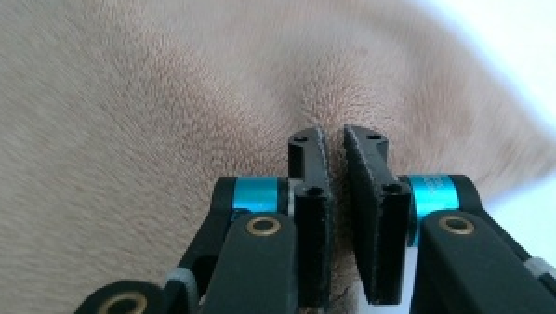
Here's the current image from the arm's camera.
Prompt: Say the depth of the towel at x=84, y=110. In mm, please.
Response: Approximately 167 millimetres.

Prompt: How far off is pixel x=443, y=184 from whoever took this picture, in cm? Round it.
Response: The depth is 8 centimetres.

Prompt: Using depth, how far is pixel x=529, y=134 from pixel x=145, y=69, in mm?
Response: They're about 149 millimetres apart.

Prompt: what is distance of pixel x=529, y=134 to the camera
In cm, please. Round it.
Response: The depth is 14 centimetres.

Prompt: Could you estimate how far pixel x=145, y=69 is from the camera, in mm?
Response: The camera is 168 millimetres from pixel x=145, y=69.

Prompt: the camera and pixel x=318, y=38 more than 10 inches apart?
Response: No

